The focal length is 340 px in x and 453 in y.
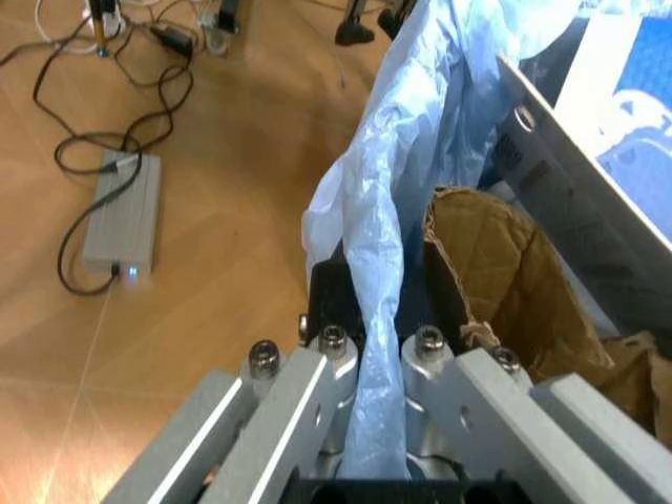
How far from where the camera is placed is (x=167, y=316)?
805 millimetres

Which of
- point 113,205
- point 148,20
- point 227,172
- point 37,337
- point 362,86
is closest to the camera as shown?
point 37,337

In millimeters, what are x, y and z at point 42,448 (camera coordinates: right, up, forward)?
(-548, -271, 634)

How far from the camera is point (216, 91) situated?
1.161m

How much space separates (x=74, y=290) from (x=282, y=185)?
1.904 feet

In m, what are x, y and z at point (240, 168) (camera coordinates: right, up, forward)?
(-0.291, 0.203, 1.057)

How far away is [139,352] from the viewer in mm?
754

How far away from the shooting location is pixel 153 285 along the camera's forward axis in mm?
823

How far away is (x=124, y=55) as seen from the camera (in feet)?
3.581

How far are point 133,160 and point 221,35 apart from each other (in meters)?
0.519

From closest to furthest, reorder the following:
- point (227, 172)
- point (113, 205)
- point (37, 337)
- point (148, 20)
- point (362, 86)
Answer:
point (37, 337), point (113, 205), point (227, 172), point (148, 20), point (362, 86)

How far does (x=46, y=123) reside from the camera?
2.971 feet

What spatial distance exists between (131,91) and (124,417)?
2.437ft

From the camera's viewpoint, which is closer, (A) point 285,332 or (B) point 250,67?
(A) point 285,332

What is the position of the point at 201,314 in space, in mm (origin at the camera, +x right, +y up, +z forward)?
(-327, -108, 832)

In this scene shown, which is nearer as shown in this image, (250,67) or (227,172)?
(227,172)

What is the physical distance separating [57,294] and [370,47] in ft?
4.651

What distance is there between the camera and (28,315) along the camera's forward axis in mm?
714

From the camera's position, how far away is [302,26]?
4.904 feet

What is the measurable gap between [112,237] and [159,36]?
65.7 cm

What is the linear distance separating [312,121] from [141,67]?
57.7 cm

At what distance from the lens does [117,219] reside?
0.817 m

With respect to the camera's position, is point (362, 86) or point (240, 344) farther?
point (362, 86)
